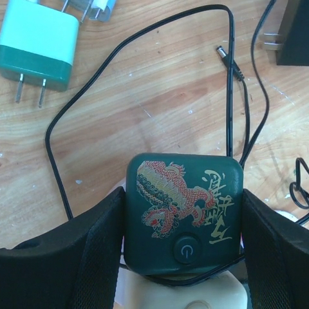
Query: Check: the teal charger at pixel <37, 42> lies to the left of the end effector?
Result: Yes.
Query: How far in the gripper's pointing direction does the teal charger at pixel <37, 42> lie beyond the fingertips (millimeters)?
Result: Approximately 75 mm.
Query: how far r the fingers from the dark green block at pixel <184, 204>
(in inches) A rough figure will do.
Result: Approximately 1 in.
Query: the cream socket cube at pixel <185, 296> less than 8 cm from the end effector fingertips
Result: Yes.
